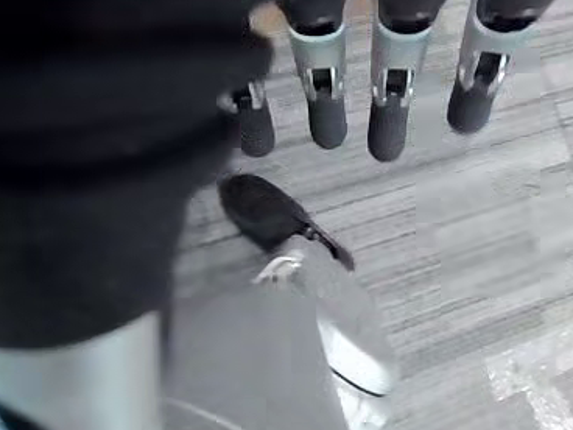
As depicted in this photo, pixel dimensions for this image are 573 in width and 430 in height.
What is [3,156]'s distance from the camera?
2.31 inches

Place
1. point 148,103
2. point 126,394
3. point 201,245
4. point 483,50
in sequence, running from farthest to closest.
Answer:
point 201,245, point 483,50, point 126,394, point 148,103

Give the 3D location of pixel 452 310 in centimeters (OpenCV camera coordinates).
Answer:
(21.7, 12.5, 63.6)

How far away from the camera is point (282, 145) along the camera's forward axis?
24.17 inches

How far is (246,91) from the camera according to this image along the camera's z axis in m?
0.23

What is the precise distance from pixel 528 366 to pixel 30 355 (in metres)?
0.69

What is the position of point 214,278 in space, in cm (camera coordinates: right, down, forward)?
(-8.2, 7.2, 57.5)

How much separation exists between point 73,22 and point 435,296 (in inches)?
24.84

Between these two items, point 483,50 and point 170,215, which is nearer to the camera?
point 170,215

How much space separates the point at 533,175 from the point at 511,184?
0.04 m

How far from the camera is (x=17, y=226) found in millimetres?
65

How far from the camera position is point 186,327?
0.24m

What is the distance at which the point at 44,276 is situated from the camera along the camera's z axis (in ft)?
0.26

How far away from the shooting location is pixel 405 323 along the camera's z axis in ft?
2.04

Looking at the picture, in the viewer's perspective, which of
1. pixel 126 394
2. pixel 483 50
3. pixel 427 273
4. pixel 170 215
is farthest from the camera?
pixel 427 273

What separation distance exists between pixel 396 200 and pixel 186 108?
0.59m

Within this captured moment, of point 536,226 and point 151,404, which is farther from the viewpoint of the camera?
point 536,226

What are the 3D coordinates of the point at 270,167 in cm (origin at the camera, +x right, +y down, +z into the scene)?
(-2.0, -5.9, 60.9)

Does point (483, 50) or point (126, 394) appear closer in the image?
point (126, 394)

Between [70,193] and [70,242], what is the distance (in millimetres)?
12

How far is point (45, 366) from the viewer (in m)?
0.10

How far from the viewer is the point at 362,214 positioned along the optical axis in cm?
62.2

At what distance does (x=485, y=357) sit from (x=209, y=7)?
0.67m
